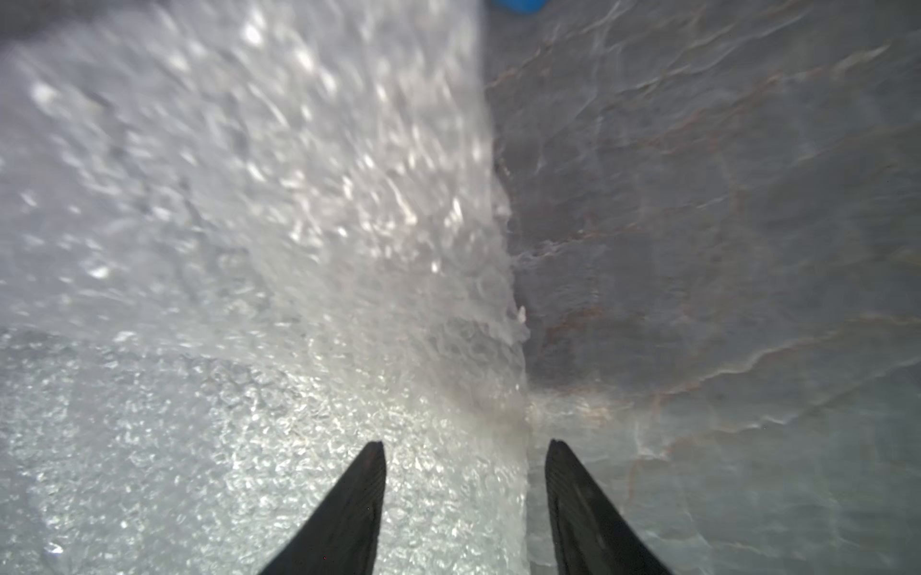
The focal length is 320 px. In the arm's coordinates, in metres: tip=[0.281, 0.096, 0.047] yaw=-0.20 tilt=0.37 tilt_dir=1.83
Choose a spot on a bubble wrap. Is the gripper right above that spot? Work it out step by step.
Bubble wrap: pixel (257, 308)
Spot straight below the gripper: (480, 399)
Gap right in the picture ≈ -0.099 m
Gap up in the picture ≈ 0.031 m
Picture right, in the arm's axes = (cos(yaw), sin(yaw)) = (cos(-0.20), sin(-0.20)) = (0.980, -0.199)
Picture up, in the arm's axes = (-sin(yaw), cos(yaw)) = (0.199, 0.980)
Move = gap right · picture right + gap up · picture up = -0.099 · (0.980, -0.199) + 0.031 · (0.199, 0.980) = (-0.091, 0.050) m
Goal = tip + move = (0.281, 0.096) + (-0.091, 0.050) = (0.190, 0.146) m
Length of the move = √((-0.091)² + 0.050²) = 0.104 m
Lined up (within 0.02 m)? 0.104 ≥ 0.02, so no
